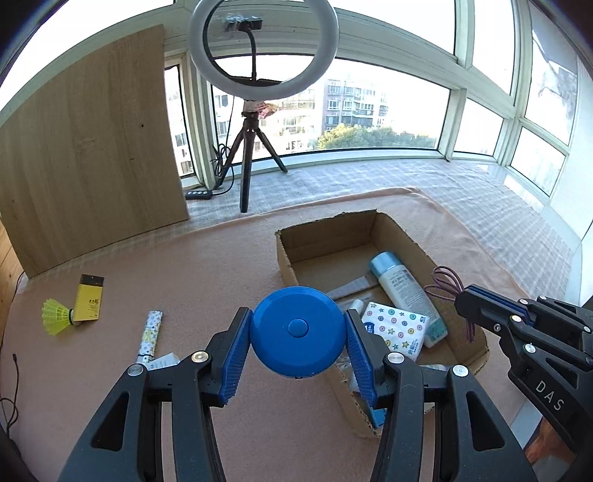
Input: does the camera sit more than 0.5 metres from the spot at pixel x=263, y=241
Output: no
Input: Estimate the camera's range to the spot at pixel x=489, y=286. Answer in m.
Output: about 0.29 metres
Input: Point to a patterned stick.
Output: x=149, y=333
Input: Find a tripod and give the pixel.
Output: x=256, y=111
Input: Am I right that the round blue case is closer to the camera than the spot at pixel x=335, y=114, or not?
Output: yes
